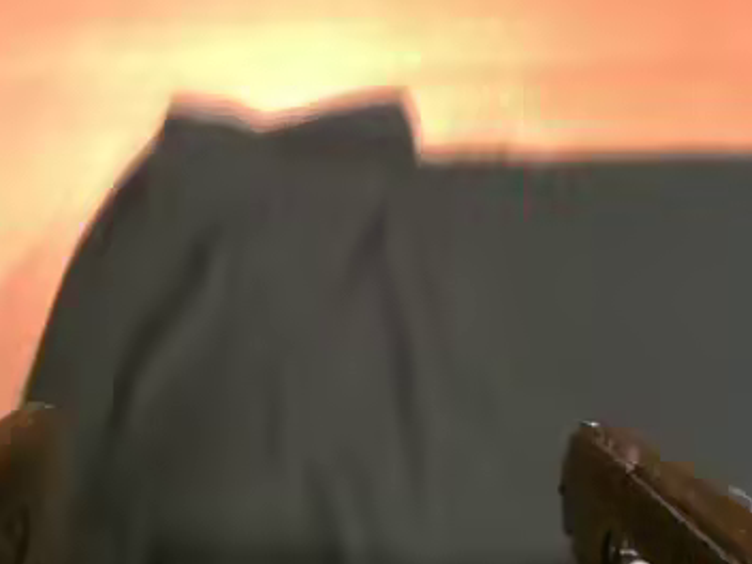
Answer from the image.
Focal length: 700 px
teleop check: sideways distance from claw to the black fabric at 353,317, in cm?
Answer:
1.7 cm right, more or less.
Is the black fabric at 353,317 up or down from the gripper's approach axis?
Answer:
It's down in the gripper's frame.
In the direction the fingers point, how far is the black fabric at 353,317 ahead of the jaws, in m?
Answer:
0.227 m from the fingertips.
